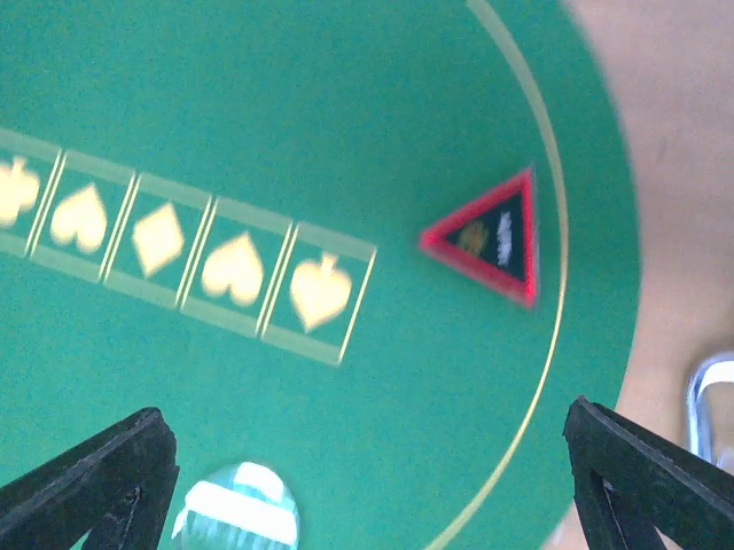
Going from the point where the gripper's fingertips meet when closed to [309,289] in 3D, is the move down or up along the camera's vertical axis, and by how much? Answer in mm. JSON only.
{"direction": "up", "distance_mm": 27}

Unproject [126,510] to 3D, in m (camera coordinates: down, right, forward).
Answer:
(0.043, -0.044, 0.081)

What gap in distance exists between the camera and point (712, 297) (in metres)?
0.21

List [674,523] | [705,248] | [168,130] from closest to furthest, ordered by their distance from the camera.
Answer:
[674,523] → [705,248] → [168,130]

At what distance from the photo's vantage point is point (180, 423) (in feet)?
0.75

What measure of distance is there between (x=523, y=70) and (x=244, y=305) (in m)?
0.18

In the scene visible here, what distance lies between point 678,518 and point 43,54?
33.0 centimetres

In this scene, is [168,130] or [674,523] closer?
[674,523]

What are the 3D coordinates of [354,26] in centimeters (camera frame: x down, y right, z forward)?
(-13.1, -0.7, 23.3)

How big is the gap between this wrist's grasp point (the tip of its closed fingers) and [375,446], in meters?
0.13

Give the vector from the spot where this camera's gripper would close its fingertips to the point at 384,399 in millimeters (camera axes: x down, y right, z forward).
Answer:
(27, 7, 124)

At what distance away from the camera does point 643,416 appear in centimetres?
21.1

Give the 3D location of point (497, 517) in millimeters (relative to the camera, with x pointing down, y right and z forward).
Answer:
(115, 61, 212)

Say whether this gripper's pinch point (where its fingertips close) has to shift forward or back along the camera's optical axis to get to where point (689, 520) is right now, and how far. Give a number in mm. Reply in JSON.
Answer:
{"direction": "back", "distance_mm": 35}

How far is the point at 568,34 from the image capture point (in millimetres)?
224

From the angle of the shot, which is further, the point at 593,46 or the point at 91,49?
the point at 91,49

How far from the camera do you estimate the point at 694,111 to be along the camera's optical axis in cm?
21.7

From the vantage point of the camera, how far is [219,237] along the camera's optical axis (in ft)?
0.76

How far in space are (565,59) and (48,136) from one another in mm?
277

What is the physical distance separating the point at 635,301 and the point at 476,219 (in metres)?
0.09

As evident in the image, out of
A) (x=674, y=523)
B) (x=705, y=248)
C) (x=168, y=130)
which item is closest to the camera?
(x=674, y=523)

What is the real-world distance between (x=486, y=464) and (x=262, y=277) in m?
0.14

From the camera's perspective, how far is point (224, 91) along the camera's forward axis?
0.24 metres

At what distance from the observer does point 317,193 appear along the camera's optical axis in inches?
9.02

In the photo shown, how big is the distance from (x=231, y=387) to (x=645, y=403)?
0.20 metres

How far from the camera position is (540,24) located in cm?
22.5

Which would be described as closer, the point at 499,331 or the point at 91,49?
the point at 499,331
